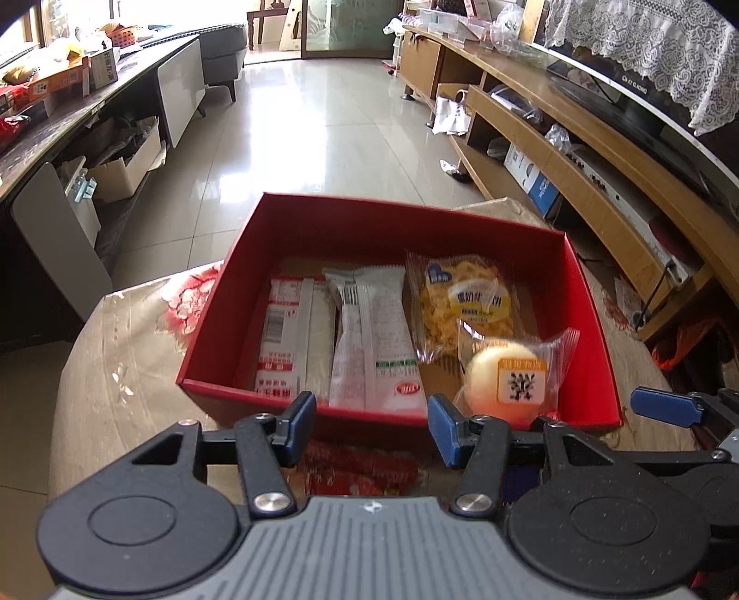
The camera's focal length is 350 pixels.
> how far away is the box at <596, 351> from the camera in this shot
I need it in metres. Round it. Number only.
0.22
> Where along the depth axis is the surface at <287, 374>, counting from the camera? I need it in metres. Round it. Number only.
0.24
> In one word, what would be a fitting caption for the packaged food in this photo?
Snacks
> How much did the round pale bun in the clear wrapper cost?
Can't tell from the photo.
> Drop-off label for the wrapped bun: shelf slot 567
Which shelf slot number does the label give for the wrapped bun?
The label gives shelf slot 567.
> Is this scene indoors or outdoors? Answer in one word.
Indoors
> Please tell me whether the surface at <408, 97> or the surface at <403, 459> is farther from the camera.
surface at <408, 97>
